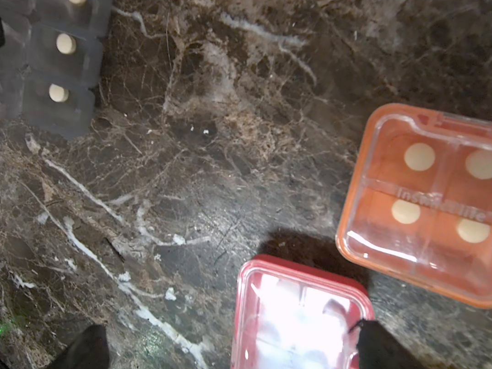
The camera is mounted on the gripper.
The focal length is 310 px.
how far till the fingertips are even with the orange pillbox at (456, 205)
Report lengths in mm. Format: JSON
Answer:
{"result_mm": 45}
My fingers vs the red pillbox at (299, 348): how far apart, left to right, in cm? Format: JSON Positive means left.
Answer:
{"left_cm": -3.4}
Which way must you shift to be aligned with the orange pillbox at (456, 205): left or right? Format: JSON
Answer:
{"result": "right"}
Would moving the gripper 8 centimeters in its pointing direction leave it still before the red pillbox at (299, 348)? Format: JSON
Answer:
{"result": false}
